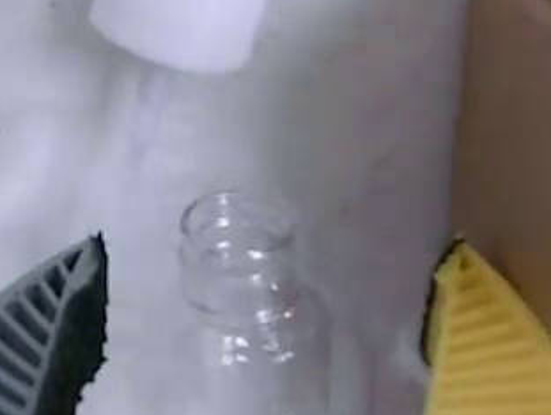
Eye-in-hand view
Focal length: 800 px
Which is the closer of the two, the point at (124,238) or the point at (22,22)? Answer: point at (22,22)
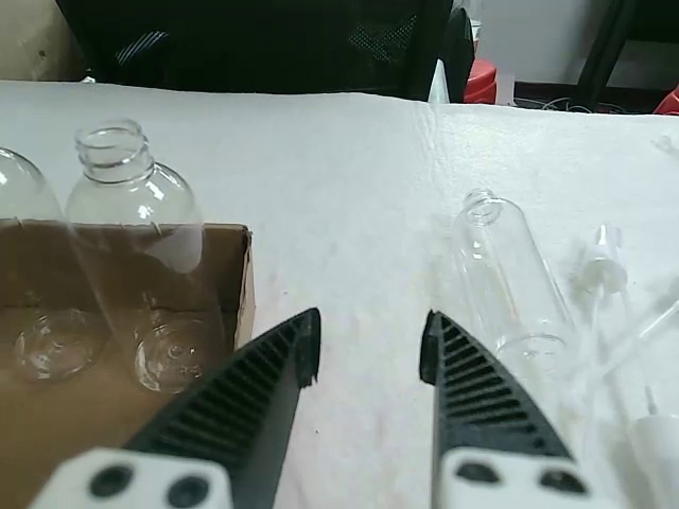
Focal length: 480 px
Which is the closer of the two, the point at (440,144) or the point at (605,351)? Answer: point at (605,351)
